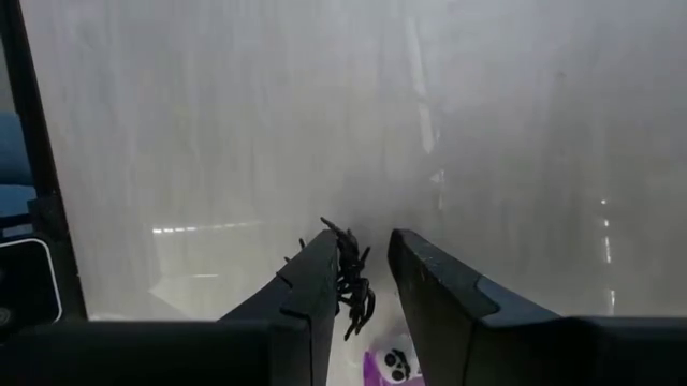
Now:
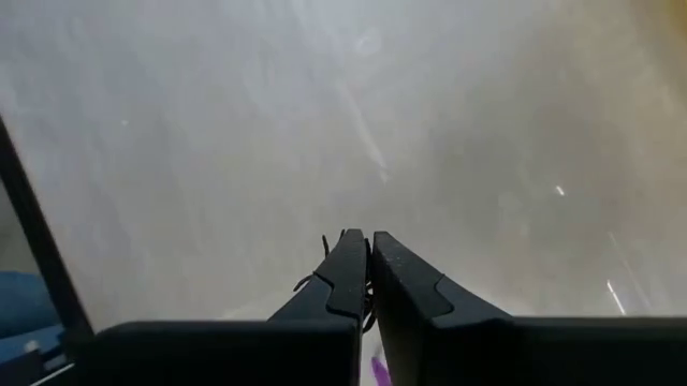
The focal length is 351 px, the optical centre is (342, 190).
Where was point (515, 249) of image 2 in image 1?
[647, 282]
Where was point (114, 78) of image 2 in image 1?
out of view
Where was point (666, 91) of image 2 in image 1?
out of view
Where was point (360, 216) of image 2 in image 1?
[415, 158]
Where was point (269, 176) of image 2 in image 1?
[302, 65]
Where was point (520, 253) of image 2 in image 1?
[651, 291]
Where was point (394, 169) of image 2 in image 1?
[492, 103]
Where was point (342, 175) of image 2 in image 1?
[409, 90]
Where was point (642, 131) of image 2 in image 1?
out of view
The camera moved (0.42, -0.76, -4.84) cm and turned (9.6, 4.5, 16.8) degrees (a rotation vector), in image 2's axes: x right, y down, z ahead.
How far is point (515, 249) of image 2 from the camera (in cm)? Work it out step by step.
In image 1: (647, 282)
Lens distortion: small
Corrected for the turn = (647, 282) rotated by (-9.6, -4.5, -16.8) degrees = (633, 251)
Shift in x = 633 − 515 = 118 px
Pixels from centre = 633 − 342 = 291 px
Depth = (focal length × move right − pixels from centre × move ahead) ÷ shift = (351 × 0.42 − 291 × (-4.84)) ÷ 118 = (147.42 − (-1408.44)) ÷ 118 = 1555.86 ÷ 118 = 13.2 cm
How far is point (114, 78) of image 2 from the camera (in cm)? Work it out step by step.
In image 1: out of view, so can't triangulate
Depth by eye ≈ 18.3 cm
